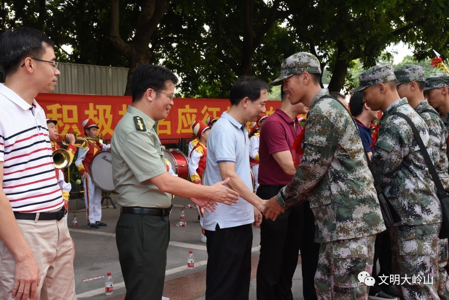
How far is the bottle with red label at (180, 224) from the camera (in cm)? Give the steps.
Opposite edges: (173, 224), (186, 224)
Real span ≈ 22.1 cm
Span in the image = 186 - 173 = 13 px
Focal length ≈ 480 px
Depth = focal length * real span / span in the image = 480 * 22.1 / 13 = 816.0 cm
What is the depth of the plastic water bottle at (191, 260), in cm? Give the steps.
Opposite edges: (190, 250), (190, 269)
Real span ≈ 22.6 cm
Span in the image = 269 - 250 = 19 px
Depth = focal length * real span / span in the image = 480 * 22.6 / 19 = 570.9 cm
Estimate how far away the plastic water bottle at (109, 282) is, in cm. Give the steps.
Opposite edges: (109, 272), (109, 294)
Real span ≈ 22.3 cm
Span in the image = 294 - 272 = 22 px
Depth = focal length * real span / span in the image = 480 * 22.3 / 22 = 486.5 cm
